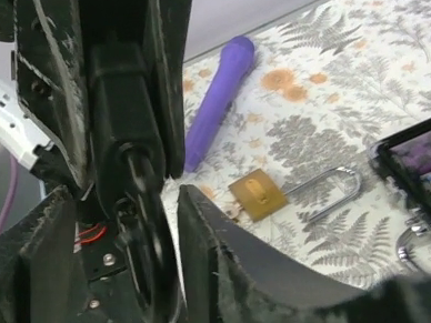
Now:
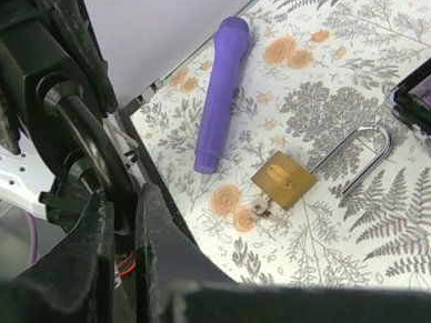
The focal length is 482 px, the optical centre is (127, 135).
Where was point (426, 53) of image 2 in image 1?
[407, 121]
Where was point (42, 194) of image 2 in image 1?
[38, 147]
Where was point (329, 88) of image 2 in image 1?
[316, 126]
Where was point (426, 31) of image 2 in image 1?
[411, 102]
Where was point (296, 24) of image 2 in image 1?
[297, 61]
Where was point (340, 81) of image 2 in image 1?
[327, 123]
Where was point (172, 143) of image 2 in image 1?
hidden
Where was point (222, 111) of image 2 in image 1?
[214, 120]
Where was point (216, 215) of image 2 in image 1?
hidden
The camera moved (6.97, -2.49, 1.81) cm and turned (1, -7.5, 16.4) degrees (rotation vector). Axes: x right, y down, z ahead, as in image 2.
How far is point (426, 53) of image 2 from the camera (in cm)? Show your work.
In image 1: (407, 121)
Lens distortion: small
With the camera's turn undone = (407, 121) rotated by (-1, 7.5, -16.4) degrees = (481, 34)
Disparity in x = 481 − 426 = 55 px
Pixels from centre = 481 − 127 = 354 px
Depth = (focal length × move right − pixels from centre × move ahead) ÷ disparity = (482 × 6.97 − 354 × 1.81) ÷ 55 = (3359.54 − 640.74) ÷ 55 = 2718.8 ÷ 55 = 49.4 cm
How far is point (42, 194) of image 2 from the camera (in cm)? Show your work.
In image 1: (38, 147)
Lens distortion: small
With the camera's turn undone = (38, 147) rotated by (-1, 7.5, -16.4) degrees = (109, 170)
Disparity in x = 109 − 42 = 67 px
Pixels from centre = 109 − 127 = -18 px
Depth = (focal length × move right − pixels from centre × move ahead) ÷ disparity = (482 × 6.97 − (-18) × 1.81) ÷ 67 = (3359.54 − (-32.58)) ÷ 67 = 3392.12 ÷ 67 = 50.6 cm
